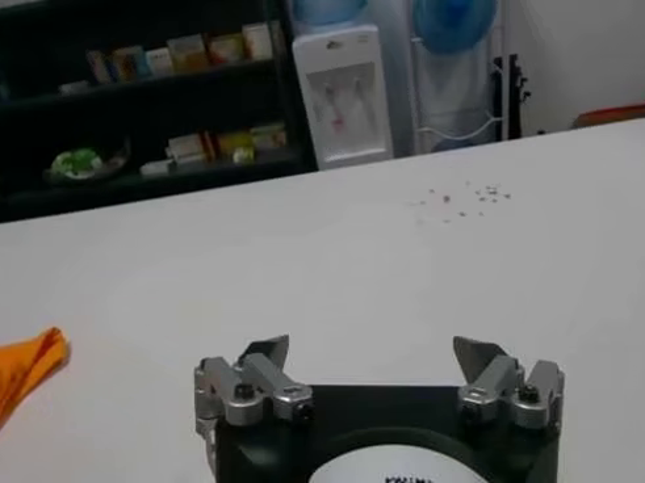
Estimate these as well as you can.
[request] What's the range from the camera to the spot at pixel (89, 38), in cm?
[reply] 188.3
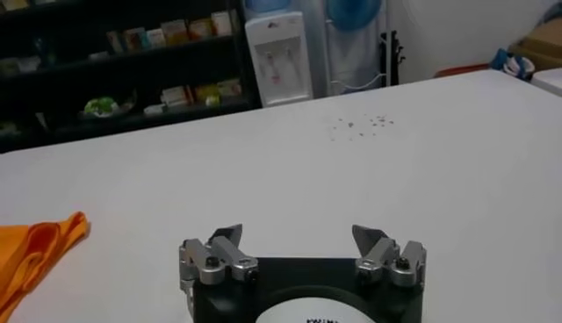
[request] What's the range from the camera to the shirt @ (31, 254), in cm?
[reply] 35.3
